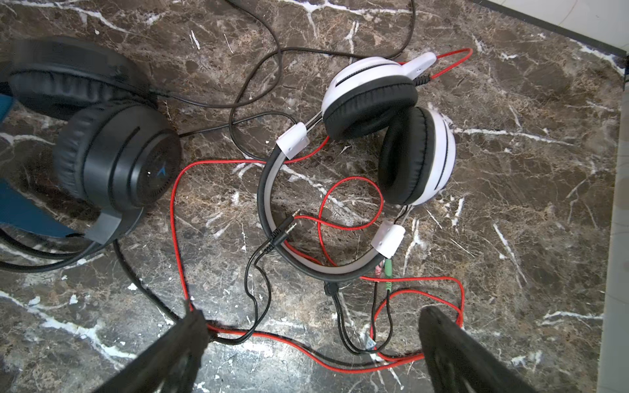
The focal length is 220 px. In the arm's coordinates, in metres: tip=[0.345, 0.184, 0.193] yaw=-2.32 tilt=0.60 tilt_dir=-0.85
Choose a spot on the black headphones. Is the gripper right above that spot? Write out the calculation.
Black headphones: pixel (116, 150)
Spot straight below the gripper: (302, 262)
Offset right in the picture ≈ -0.149 m
Offset up in the picture ≈ 0.093 m
Picture right, in the arm's axes = (cos(yaw), sin(yaw)) = (cos(-2.32), sin(-2.32)) = (-0.681, -0.732)
Picture up, in the arm's axes = (-sin(yaw), cos(yaw)) = (0.732, -0.681)
Move = offset right * picture right + offset up * picture up = -0.149 * (-0.681, -0.732) + 0.093 * (0.732, -0.681) = (0.170, 0.046) m
Goal = tip + move = (0.345, 0.184) + (0.170, 0.046) = (0.515, 0.230) m
Distance to move = sqrt(0.170^2 + 0.046^2) = 0.176 m
Lined up (within 0.02 m)? 0.176 >= 0.02, so no
